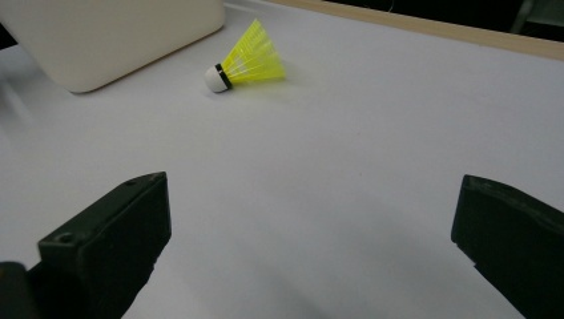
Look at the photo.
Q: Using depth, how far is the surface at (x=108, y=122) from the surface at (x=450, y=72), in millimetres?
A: Straight line: 356 mm.
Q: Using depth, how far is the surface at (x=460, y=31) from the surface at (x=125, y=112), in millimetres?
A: Straight line: 439 mm.
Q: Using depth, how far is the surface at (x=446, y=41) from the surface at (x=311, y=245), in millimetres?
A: Straight line: 301 mm.
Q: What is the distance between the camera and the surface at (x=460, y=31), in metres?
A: Its depth is about 0.391 m.
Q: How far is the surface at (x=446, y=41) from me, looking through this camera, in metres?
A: Depth: 0.335 m.
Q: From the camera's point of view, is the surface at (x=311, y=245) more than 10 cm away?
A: Yep.
